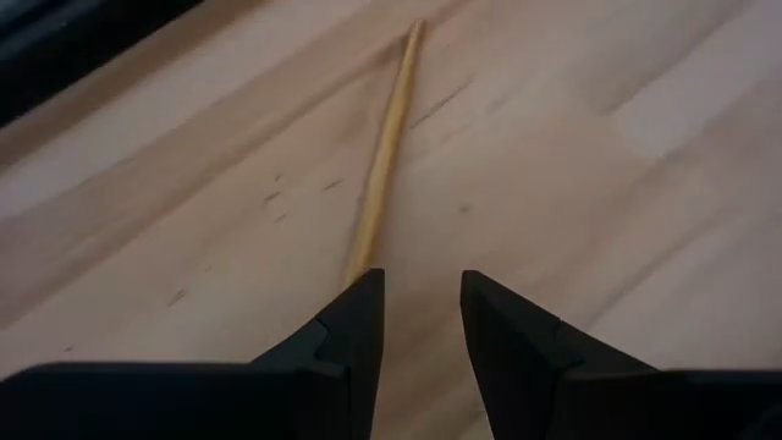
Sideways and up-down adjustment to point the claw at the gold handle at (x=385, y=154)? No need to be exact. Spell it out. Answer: left one centimetre / up three centimetres
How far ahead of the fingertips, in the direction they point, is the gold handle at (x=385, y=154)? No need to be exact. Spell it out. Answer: three centimetres
